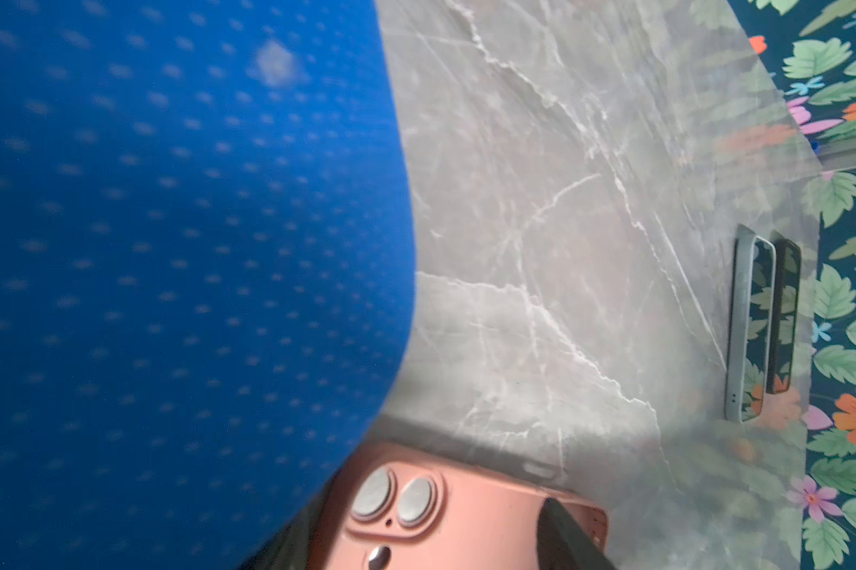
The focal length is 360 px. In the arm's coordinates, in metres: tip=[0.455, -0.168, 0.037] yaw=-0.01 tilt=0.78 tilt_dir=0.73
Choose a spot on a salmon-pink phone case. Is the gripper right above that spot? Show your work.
Salmon-pink phone case: pixel (423, 549)
Going straight down, the gripper lands at: (391, 497)
Offset right in the picture ≈ 0.013 m
Offset up in the picture ≈ -0.019 m
Picture right, in the arm's axes = (cos(yaw), sin(yaw)) = (cos(-0.01), sin(-0.01)) = (1.000, -0.010)
Picture up, in the arm's axes = (-sin(yaw), cos(yaw)) = (0.010, 1.000)
Move = offset right · picture right + offset up · picture up = 0.013 · (1.000, -0.010) + (-0.019) · (0.010, 1.000) = (0.013, -0.019) m
New position = tip + move = (0.455, -0.168) + (0.013, -0.019) = (0.468, -0.187) m
Length of the move = √(0.013² + (-0.019)²) = 0.023 m
Lined up (within 0.02 m)? 0.023 ≥ 0.02, so no
